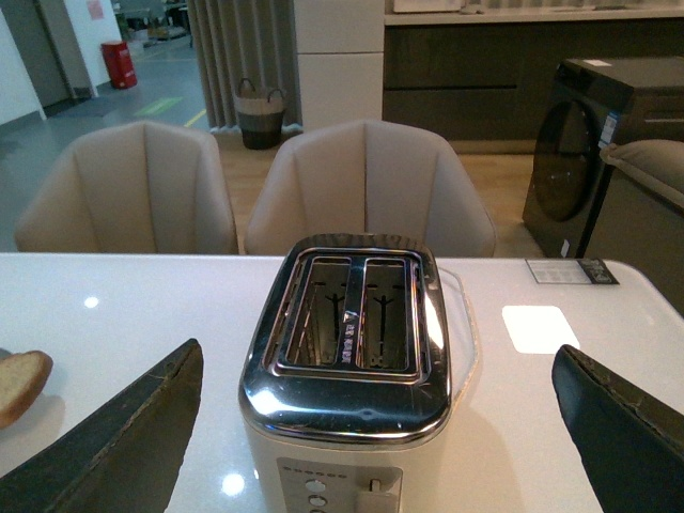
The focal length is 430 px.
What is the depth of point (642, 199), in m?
1.42
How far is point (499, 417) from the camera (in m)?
0.49
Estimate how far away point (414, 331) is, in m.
0.34
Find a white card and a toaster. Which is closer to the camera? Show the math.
White card: at (540, 326), depth ≈ 61.4 cm
Toaster: at (347, 364), depth ≈ 30.6 cm
Compare the depths: 30.6 < 61.4
Answer: toaster
